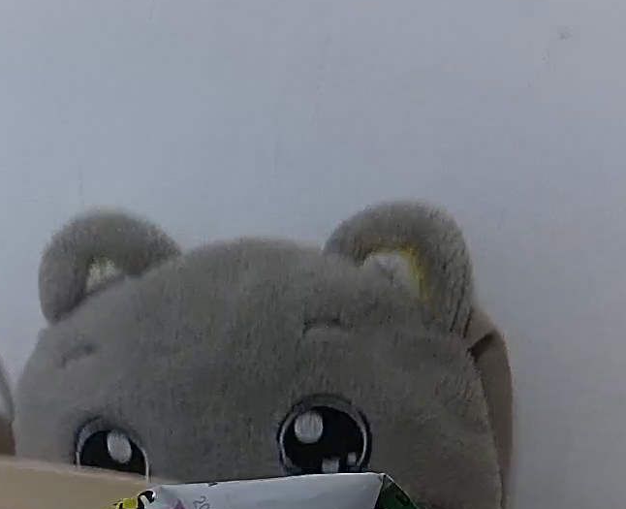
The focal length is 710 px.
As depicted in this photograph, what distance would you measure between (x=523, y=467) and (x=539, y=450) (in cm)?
1.4

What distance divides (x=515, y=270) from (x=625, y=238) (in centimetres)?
6.2

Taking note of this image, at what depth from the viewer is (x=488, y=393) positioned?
0.347m

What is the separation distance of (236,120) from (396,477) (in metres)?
0.188

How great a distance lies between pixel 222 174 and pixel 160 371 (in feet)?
0.349

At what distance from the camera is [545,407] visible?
380 mm

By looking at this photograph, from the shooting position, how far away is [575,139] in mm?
343

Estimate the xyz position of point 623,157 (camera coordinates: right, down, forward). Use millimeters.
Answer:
(155, -55, 341)

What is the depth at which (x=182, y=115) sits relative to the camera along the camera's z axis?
0.364 meters

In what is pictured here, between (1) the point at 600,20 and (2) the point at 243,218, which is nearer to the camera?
(1) the point at 600,20

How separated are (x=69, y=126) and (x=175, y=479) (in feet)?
0.633

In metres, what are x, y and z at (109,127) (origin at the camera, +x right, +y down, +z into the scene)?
(-0.102, -0.069, 0.370)

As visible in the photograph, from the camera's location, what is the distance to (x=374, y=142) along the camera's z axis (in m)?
0.356

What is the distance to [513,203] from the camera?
0.355 meters

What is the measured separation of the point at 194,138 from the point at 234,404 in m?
0.136

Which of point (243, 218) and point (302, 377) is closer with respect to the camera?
point (302, 377)

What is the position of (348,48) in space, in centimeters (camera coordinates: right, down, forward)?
(2.0, -10.0, 34.5)

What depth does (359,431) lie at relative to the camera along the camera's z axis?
1.077 feet

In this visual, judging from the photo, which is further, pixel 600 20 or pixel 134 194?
pixel 134 194

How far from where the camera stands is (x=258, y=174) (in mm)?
368

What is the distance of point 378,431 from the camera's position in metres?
0.328
